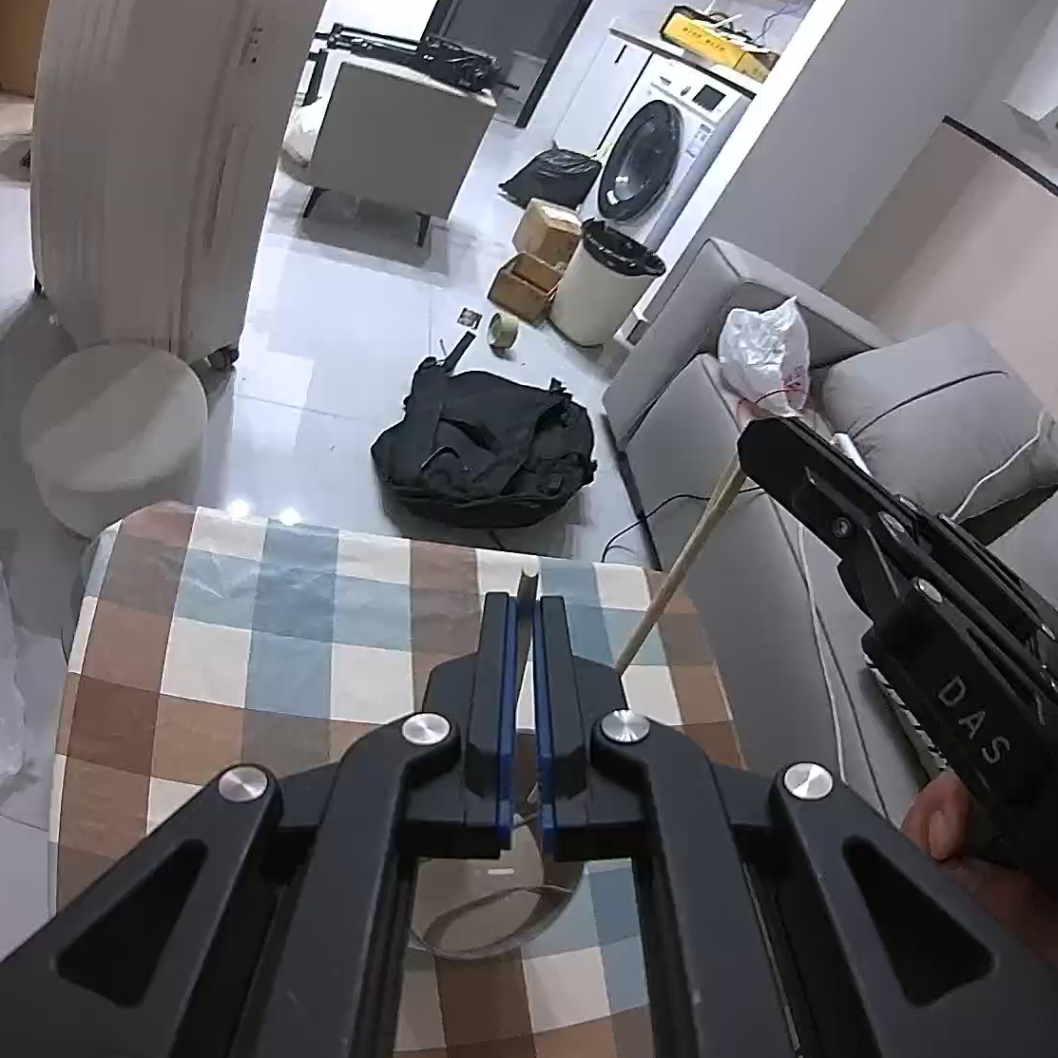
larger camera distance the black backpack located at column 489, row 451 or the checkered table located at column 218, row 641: black backpack
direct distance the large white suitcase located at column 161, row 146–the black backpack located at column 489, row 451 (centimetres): 72.6
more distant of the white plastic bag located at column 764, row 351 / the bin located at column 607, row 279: bin
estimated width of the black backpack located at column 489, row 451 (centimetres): 35.4
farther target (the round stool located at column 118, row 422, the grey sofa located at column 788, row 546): grey sofa
